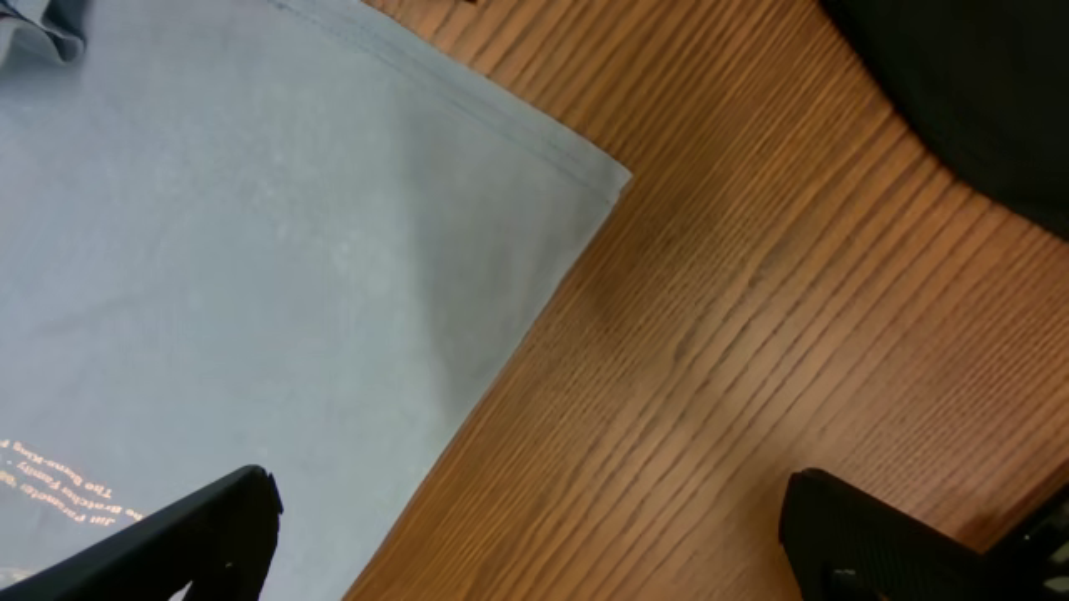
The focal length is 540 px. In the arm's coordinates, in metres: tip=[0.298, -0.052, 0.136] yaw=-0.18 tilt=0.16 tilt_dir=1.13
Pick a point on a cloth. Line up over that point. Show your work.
Cloth: at (962, 57)
Spot straight below the gripper: (517, 288)
Error right in the image ≈ 0.171 m
Error up in the image ≈ 0.094 m
Image right, in the arm's axes = (cos(yaw), sin(yaw)) = (cos(-0.18), sin(-0.18)) = (0.984, -0.179)
Image up, in the arm's axes = (-sin(yaw), cos(yaw)) = (0.179, 0.984)
Move = error right × image right + error up × image up = 0.171 × (0.984, -0.179) + 0.094 × (0.179, 0.984) = (0.185, 0.062) m
Goal = tip + move = (0.298, -0.052) + (0.185, 0.062) = (0.483, 0.010) m
Length of the move = √(0.185² + 0.062²) = 0.195 m
Lined up to begin with (within 0.02 m)? 0.195 ≥ 0.02, so no
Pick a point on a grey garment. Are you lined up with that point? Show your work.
Grey garment: at (303, 216)
Spot straight below the gripper: (517, 288)
Error right in the image ≈ -0.089 m
Error up in the image ≈ 0.031 m
Image right, in the arm's axes = (cos(yaw), sin(yaw)) = (cos(-0.18), sin(-0.18)) = (0.984, -0.179)
Image up, in the arm's axes = (-sin(yaw), cos(yaw)) = (0.179, 0.984)
Move = error right × image right + error up × image up = -0.089 × (0.984, -0.179) + 0.031 × (0.179, 0.984) = (-0.082, 0.046) m
Goal = tip + move = (0.298, -0.052) + (-0.082, 0.046) = (0.216, -0.006) m
Length of the move = √((-0.082)² + 0.046²) = 0.094 m
Lined up (within 0.02 m)? 0.094 ≥ 0.02, so no
